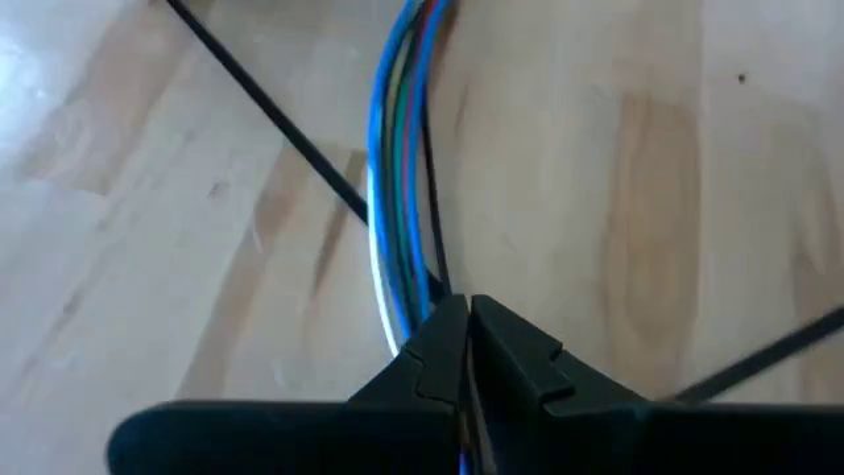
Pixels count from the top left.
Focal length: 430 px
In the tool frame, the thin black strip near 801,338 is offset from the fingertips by 9.8 centimeters right, 1.2 centimeters down and 0.9 centimeters forward.
